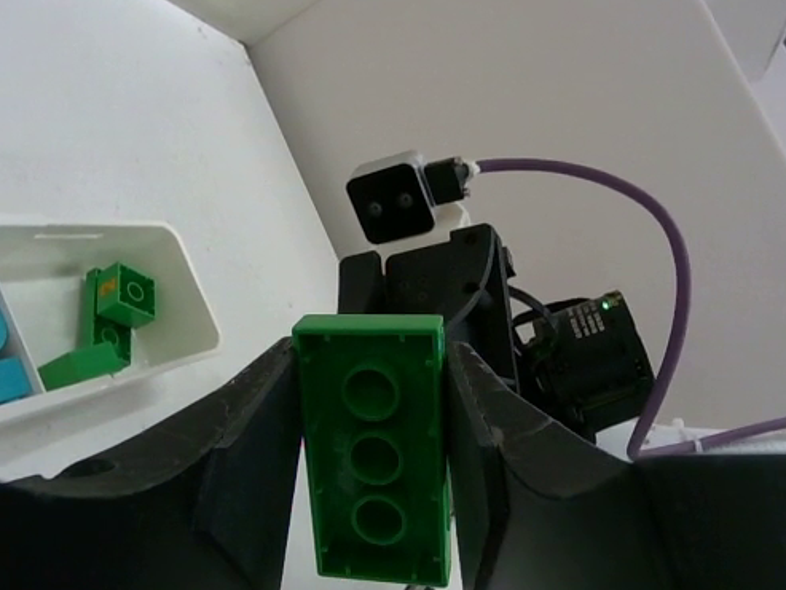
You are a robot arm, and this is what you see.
Q1. Would shifting the green lego at [126, 292] a little to the right in the picture bring it closer to the green brick at [367, 367] there?
A. yes B. no
A1. A

Q2. Would the green brick at [367, 367] need a longer hook than the green lego at [126, 292] to pull it in to the camera?
A. no B. yes
A2. A

Q3. If a fog effect that thickens with distance were added to this image, which of the green lego at [126, 292] or the green brick at [367, 367] would stay more clearly visible?
A. the green lego B. the green brick
A3. B

Q4. Starting above the green lego at [126, 292], does the gripper need to move right in the image to reach the green brick at [367, 367]?
A. yes B. no
A4. A

